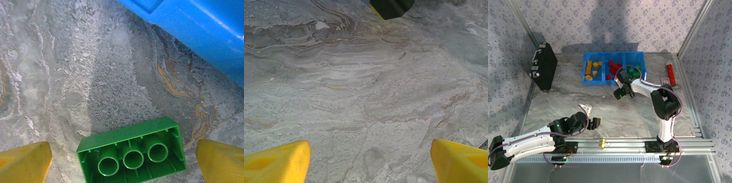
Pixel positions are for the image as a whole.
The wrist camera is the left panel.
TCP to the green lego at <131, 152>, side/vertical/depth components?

0.2 inches right, 0.3 inches down and 0.1 inches forward

